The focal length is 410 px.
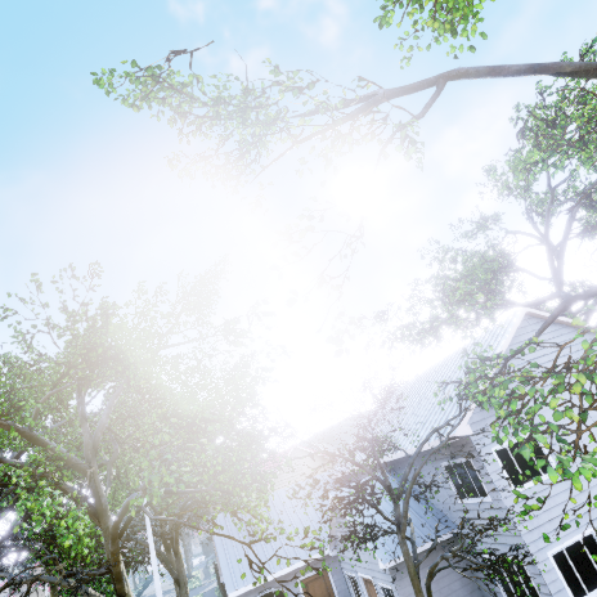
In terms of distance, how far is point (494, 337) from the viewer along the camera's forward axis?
58.4ft

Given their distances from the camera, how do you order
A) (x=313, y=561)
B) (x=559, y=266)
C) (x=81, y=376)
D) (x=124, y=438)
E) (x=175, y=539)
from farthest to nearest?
(x=559, y=266)
(x=175, y=539)
(x=313, y=561)
(x=124, y=438)
(x=81, y=376)

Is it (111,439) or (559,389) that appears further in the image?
(111,439)

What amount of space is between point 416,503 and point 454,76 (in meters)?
16.5

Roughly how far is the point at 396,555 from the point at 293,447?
25246 mm

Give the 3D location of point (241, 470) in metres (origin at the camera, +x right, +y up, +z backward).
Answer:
(-1.14, -3.27, -8.30)

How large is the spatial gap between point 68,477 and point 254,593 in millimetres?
10728

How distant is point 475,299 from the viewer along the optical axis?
33.9ft

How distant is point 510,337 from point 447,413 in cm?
381

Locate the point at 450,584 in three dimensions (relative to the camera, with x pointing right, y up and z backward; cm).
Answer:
(537, -1008, -1608)

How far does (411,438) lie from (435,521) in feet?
9.81

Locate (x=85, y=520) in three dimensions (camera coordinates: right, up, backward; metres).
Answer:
(-4.49, -4.59, -8.91)

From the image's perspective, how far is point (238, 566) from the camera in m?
22.1

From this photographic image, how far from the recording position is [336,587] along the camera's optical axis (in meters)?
22.4

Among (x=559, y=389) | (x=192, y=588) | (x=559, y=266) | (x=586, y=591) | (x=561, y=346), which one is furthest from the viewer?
(x=192, y=588)

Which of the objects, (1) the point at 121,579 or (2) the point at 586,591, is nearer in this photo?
(1) the point at 121,579

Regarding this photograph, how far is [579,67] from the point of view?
6549 mm

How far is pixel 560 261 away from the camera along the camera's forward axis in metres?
33.3

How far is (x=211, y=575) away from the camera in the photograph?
192 feet

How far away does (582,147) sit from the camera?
883 cm

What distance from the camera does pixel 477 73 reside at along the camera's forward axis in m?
6.99

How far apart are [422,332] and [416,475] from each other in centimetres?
415

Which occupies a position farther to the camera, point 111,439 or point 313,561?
point 313,561
